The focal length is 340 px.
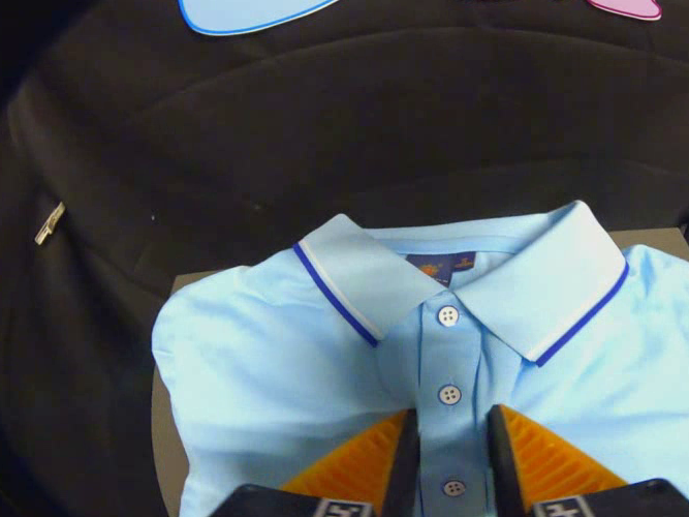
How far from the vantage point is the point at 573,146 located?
22.65 inches

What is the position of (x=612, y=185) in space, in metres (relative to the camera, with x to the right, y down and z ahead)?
(0.646, -0.232, 0.637)

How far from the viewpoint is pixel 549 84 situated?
471 millimetres

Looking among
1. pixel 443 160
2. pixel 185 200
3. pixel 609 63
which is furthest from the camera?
pixel 185 200

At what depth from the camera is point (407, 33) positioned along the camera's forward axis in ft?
1.455

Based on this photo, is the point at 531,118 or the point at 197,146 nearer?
the point at 531,118

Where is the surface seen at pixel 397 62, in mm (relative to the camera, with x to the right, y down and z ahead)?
(58, -392, 499)

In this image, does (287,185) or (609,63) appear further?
(287,185)

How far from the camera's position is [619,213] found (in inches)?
27.95

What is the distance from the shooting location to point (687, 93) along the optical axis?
1.171 feet

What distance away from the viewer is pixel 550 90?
0.483m

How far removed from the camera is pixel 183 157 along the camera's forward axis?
716 mm

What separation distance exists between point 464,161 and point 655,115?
0.472 m

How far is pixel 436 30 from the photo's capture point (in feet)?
1.410

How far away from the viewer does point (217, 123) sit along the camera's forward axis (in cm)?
63.5

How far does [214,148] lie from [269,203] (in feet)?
0.732

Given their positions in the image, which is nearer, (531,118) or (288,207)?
(531,118)

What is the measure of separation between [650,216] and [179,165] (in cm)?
130.4

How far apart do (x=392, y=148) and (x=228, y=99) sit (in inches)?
14.43

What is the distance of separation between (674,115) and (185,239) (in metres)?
1.366

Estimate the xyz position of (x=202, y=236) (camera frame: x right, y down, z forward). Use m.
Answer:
(-0.442, -0.081, 0.977)

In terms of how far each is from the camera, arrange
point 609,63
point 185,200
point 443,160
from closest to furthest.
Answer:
point 609,63 → point 443,160 → point 185,200

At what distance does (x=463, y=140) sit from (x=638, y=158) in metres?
0.449
